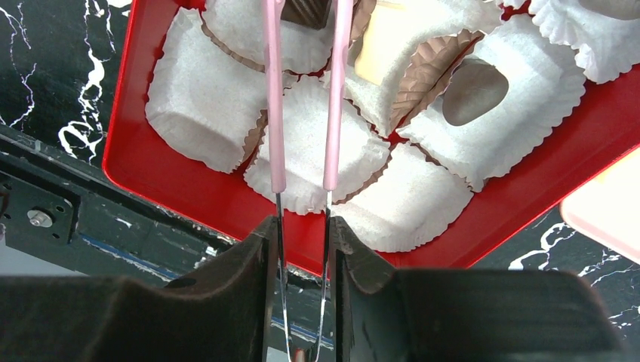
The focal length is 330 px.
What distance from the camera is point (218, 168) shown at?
0.21 metres

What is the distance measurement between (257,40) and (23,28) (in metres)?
0.14

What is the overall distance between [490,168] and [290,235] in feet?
0.42

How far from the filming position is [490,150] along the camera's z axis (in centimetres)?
19.3

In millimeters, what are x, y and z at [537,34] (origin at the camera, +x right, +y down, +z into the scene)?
(103, -71, 153)

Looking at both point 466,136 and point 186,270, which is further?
point 186,270

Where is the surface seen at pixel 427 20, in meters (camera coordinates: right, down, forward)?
(0.052, -0.079, 0.157)

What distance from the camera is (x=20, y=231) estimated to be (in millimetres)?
299

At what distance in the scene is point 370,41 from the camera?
0.512 feet

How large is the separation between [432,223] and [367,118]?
0.315ft

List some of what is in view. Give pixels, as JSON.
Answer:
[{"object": "dark brown chocolate", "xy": [306, 9]}]

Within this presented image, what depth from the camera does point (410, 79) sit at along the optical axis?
0.17 meters

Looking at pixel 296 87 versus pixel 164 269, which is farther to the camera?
pixel 164 269

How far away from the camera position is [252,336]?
3.26 inches

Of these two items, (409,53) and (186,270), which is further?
(186,270)

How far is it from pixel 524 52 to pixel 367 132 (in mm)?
88

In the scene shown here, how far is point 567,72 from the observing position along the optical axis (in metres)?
0.16

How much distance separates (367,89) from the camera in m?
0.18
